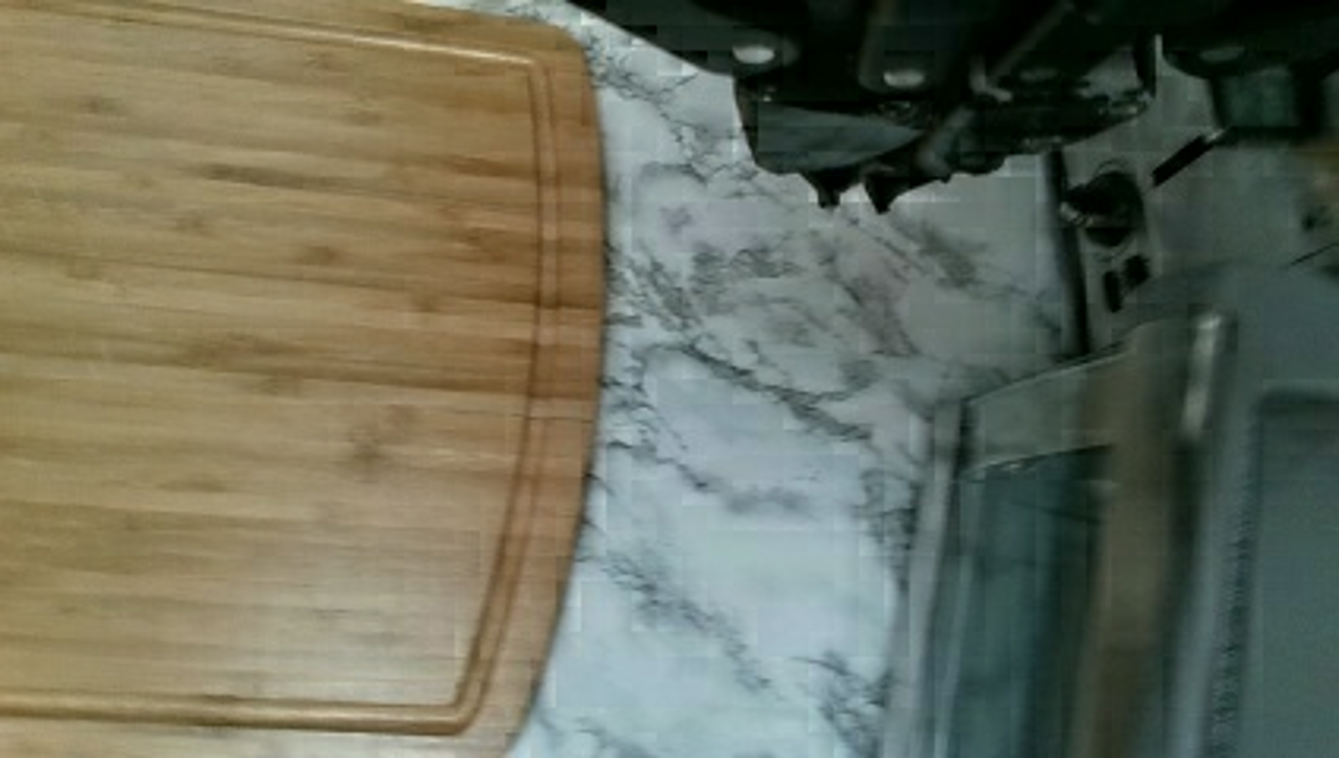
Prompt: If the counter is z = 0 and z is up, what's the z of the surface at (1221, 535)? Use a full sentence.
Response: The surface at (1221, 535) is 222 mm above the counter.

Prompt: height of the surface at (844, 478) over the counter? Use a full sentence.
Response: Measured up from the counter, the surface at (844, 478) is at 0 mm.

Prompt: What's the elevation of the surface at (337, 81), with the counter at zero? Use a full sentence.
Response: Relative to the counter, the height of the surface at (337, 81) is 19 mm.

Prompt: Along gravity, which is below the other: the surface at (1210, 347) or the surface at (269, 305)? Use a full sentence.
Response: Of the surface at (1210, 347) and the surface at (269, 305), the surface at (269, 305) is lower.

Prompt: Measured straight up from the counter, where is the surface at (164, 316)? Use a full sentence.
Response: The surface at (164, 316) is 18 mm above the counter.

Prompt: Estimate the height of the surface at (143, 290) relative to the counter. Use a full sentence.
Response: The surface at (143, 290) is 18 mm above the counter.

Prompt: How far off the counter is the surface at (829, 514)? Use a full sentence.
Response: Relative to the counter, the height of the surface at (829, 514) is 0 mm.

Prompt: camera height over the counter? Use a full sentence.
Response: The lens's height over the counter is 383 mm.

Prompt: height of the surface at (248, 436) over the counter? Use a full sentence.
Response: Relative to the counter, the height of the surface at (248, 436) is 18 mm.

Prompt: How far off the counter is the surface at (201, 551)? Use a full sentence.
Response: Measured up from the counter, the surface at (201, 551) is at 18 mm.

